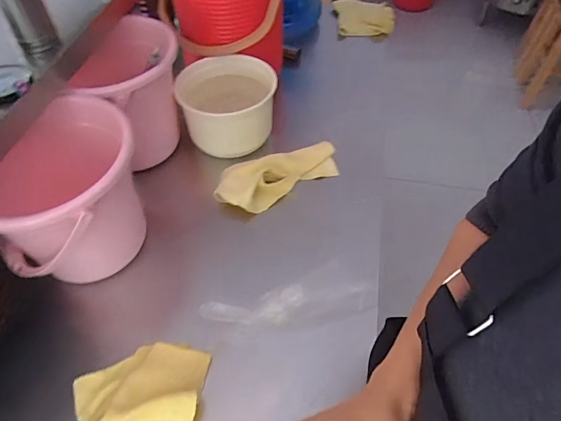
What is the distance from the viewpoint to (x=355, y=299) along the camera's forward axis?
64.1 cm

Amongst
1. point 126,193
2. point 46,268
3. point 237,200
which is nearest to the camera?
point 46,268

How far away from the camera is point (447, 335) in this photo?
0.730 ft

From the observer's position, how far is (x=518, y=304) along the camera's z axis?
19.4 centimetres

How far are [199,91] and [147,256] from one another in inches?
14.99

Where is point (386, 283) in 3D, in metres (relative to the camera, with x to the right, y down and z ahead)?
(0.418, 0.288, 1.602)

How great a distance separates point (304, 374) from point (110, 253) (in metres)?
0.362

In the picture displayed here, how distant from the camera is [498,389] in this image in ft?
0.633

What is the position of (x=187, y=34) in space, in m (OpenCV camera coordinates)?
(-0.219, -0.412, 0.917)

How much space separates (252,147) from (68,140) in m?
0.376

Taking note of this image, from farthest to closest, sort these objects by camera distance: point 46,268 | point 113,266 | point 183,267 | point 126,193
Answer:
point 183,267 → point 113,266 → point 126,193 → point 46,268

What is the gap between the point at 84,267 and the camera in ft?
2.004

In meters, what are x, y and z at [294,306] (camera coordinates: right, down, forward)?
(0.020, 0.146, 0.606)

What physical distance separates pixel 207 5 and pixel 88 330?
673mm

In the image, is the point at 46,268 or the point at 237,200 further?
the point at 237,200

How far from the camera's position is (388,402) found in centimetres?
28.2

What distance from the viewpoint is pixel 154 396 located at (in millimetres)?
509

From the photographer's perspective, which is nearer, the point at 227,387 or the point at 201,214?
the point at 227,387

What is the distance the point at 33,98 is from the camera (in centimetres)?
57.7

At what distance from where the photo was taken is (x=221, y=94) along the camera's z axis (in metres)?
0.887

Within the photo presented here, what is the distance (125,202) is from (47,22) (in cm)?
28.3

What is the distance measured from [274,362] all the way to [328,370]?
8.1 cm

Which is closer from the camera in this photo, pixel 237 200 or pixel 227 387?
pixel 227 387
